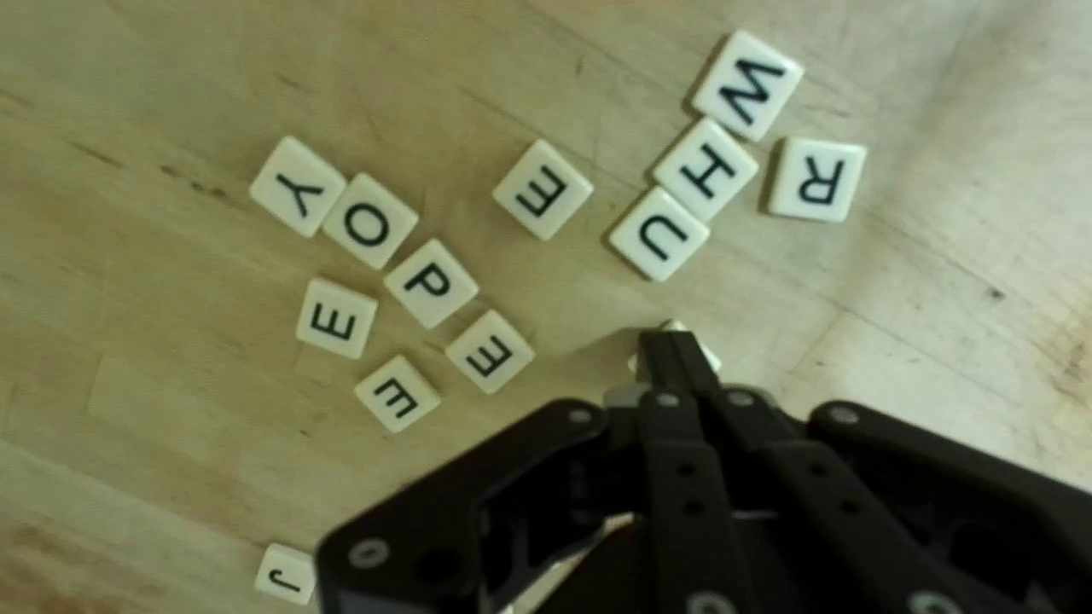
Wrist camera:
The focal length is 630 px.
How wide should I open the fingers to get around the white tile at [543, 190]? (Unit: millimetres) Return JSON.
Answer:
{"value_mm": 19}
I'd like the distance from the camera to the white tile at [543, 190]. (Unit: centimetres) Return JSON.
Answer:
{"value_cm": 15.5}
